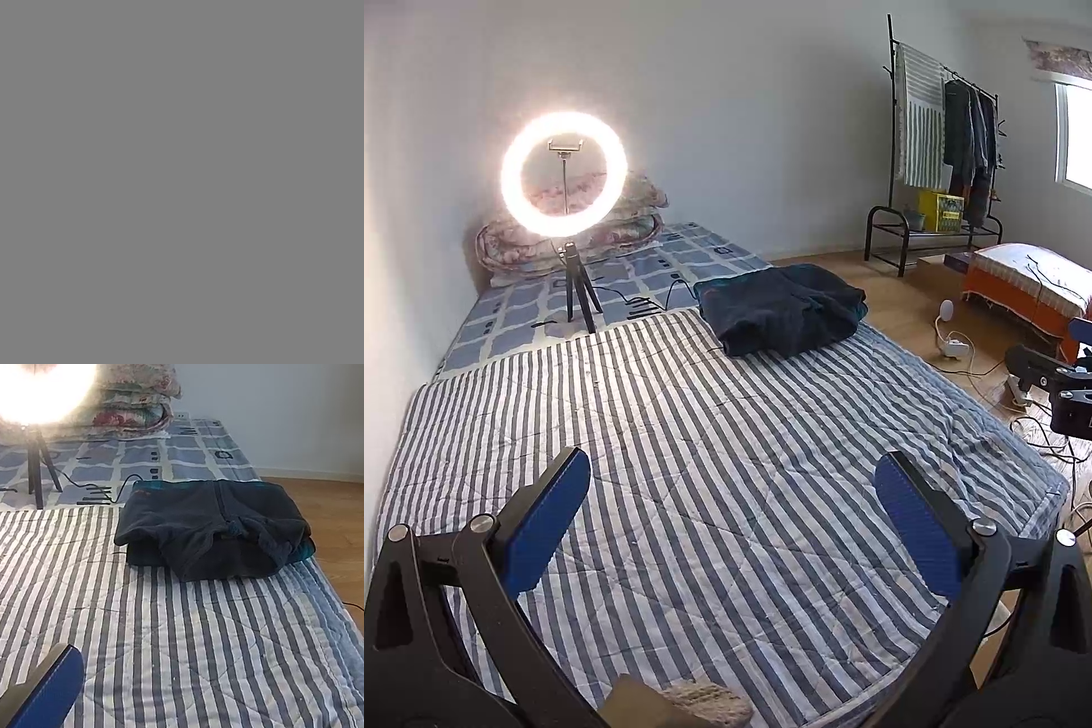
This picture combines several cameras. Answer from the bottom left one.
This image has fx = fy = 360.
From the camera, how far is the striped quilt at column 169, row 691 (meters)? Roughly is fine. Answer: About 0.37 meters.
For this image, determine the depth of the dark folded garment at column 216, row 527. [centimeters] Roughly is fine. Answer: It's 57 centimeters away.
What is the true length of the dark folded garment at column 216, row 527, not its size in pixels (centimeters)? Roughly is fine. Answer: Looks like 32 centimeters.
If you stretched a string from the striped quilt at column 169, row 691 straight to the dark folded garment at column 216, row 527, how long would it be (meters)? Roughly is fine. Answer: They're about 0.27 meters apart.
